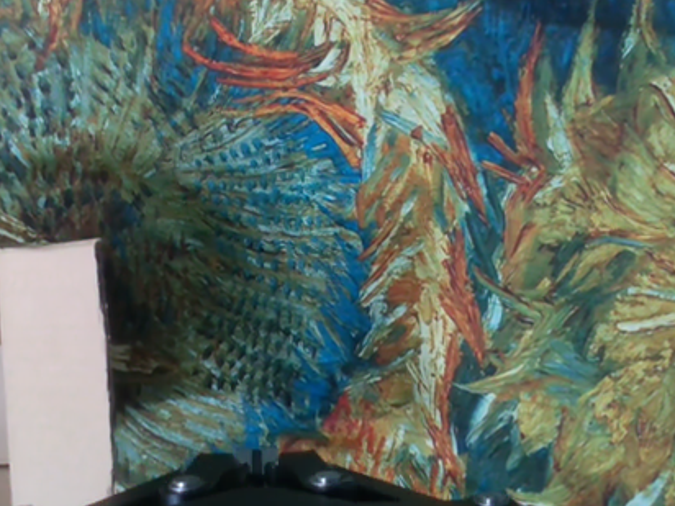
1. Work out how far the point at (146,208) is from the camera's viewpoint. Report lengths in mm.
About 416 millimetres.
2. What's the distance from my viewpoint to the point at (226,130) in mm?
About 423 millimetres.
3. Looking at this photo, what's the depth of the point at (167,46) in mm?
About 420 millimetres.
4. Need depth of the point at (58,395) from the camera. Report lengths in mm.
About 257 millimetres.
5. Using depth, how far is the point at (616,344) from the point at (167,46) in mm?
About 310 millimetres.
